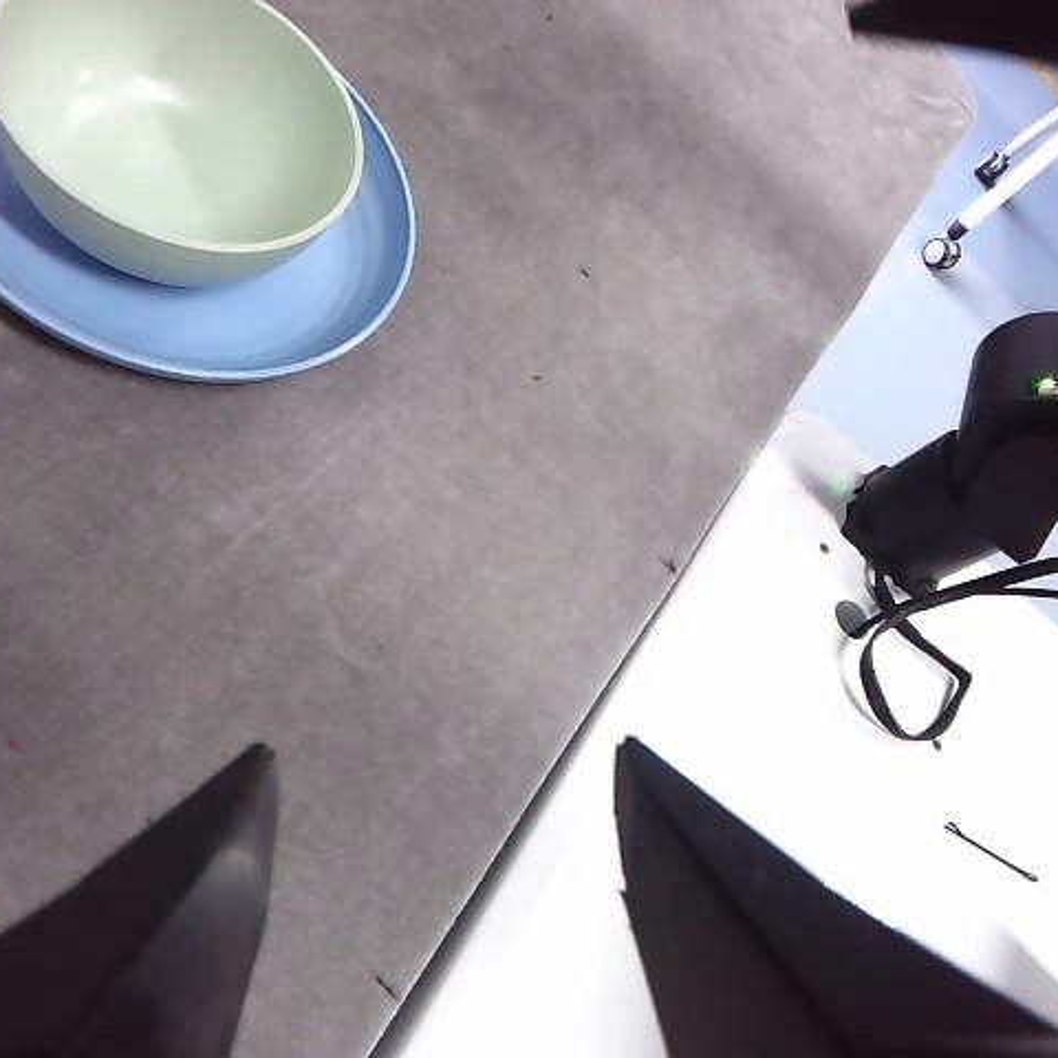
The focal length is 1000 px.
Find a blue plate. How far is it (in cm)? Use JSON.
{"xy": [283, 320], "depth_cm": 41.2}
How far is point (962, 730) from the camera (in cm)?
49.5
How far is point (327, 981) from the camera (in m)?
0.32
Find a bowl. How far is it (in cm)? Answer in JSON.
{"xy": [179, 133], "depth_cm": 43.0}
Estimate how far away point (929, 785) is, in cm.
46.9
